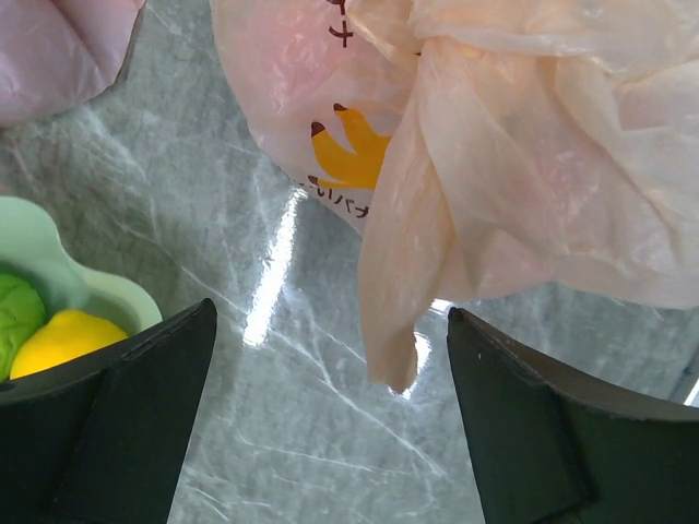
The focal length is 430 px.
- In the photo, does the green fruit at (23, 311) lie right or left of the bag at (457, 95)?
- Left.
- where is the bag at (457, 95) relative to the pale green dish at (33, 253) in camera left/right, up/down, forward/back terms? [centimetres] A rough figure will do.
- 22 centimetres to the right / 4 centimetres up / 15 centimetres back.
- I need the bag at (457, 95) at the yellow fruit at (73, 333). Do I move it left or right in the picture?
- Left.
